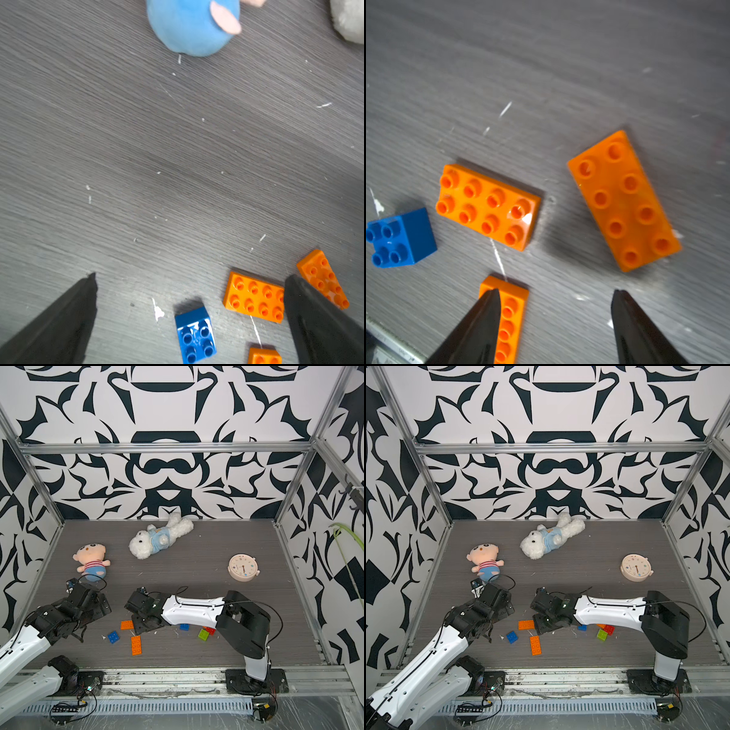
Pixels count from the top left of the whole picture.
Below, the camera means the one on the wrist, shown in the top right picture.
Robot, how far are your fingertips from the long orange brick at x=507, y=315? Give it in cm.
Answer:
Approximately 5.5 cm.
